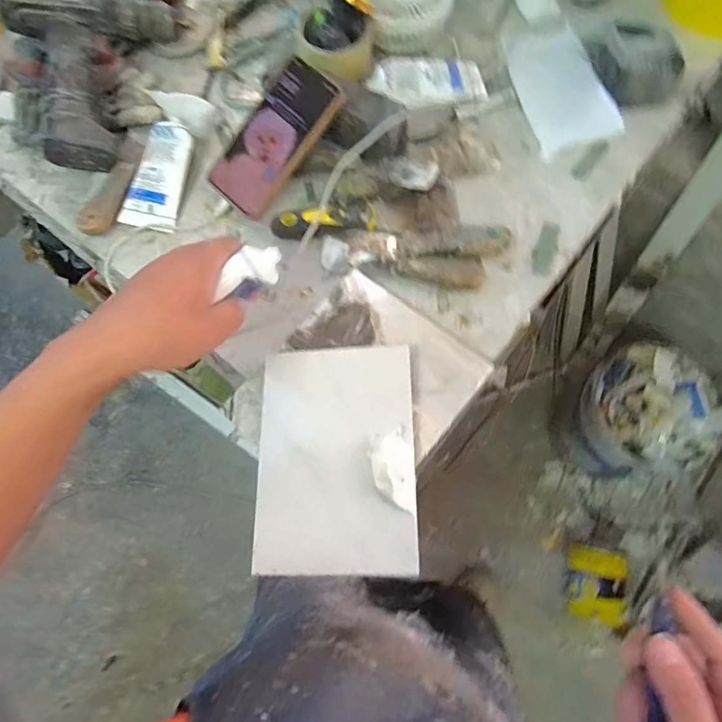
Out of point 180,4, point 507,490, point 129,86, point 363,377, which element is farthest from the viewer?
point 507,490

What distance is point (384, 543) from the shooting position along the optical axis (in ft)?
1.240

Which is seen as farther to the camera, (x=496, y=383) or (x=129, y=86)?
(x=496, y=383)

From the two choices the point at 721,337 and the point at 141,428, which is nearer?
the point at 721,337

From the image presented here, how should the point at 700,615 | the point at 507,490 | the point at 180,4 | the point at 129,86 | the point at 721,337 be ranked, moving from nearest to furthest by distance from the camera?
the point at 700,615
the point at 129,86
the point at 180,4
the point at 721,337
the point at 507,490

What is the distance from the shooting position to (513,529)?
1367 mm

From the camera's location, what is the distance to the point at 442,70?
523 mm

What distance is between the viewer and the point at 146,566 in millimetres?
1388

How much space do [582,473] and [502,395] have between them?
31.7 cm

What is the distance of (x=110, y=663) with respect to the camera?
132.7 cm

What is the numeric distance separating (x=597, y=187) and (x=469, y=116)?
16.6 centimetres

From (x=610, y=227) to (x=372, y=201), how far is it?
87.9 cm

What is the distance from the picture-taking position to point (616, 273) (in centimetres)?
114.9

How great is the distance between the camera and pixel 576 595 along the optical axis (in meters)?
1.210

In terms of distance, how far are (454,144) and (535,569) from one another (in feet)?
3.971

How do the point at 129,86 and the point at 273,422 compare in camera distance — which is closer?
the point at 273,422

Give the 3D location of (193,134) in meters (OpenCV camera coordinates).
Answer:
(-0.193, -0.264, 0.548)

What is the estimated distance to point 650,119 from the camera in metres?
0.503

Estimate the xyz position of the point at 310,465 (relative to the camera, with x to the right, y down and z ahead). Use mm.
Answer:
(-43, 89, 410)

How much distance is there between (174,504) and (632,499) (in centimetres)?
132.0

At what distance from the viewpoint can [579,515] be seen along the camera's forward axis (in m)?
1.359

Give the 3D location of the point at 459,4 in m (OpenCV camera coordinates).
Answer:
(0.125, -0.450, 0.577)

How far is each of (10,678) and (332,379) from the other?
150.7cm
